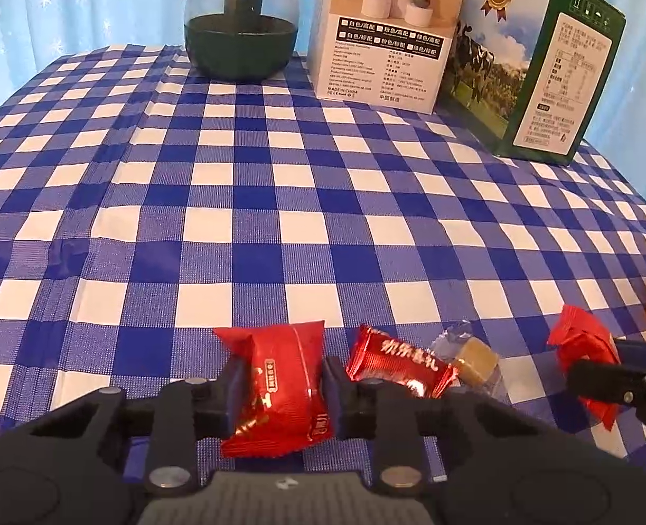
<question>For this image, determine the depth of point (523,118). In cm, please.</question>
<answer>33.4 cm</answer>
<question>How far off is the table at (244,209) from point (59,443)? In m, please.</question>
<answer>0.192 m</answer>
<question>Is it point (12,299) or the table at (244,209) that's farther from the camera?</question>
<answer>the table at (244,209)</answer>
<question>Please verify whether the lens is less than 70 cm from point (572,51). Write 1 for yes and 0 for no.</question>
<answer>1</answer>
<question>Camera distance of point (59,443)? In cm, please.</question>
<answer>5.7 cm</answer>
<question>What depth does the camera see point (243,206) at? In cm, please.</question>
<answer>23.8 cm</answer>
